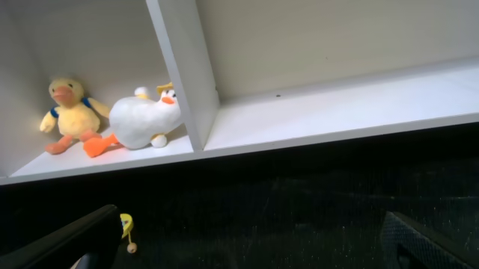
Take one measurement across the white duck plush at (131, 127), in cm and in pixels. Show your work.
True span: about 7.5 cm
Edges: (127, 97), (134, 148)
Span in the image = sqrt((134 - 127)^2 + (148 - 97)^2) = 51 px
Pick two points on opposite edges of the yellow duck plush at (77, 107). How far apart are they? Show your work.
True span: about 11.2 cm
Edges: (68, 147), (82, 86)
Span in the image = sqrt((82 - 68)^2 + (147 - 86)^2) = 63 px
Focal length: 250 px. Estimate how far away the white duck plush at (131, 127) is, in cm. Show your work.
Distance from the camera = focal length * true span / span in the image = 250 * 7.5 / 51 = 36.8 cm
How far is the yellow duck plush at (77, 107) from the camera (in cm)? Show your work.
Distance from the camera = focal length * true span / span in the image = 250 * 11.2 / 63 = 44.4 cm
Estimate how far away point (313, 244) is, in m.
0.274
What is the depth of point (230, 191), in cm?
37.7
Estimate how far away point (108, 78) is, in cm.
46.0
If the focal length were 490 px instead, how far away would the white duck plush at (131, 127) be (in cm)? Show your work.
Distance from the camera = focal length * true span / span in the image = 490 * 7.5 / 51 = 72.1 cm
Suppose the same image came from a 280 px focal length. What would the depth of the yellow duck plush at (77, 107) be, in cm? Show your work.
Distance from the camera = focal length * true span / span in the image = 280 * 11.2 / 63 = 49.8 cm
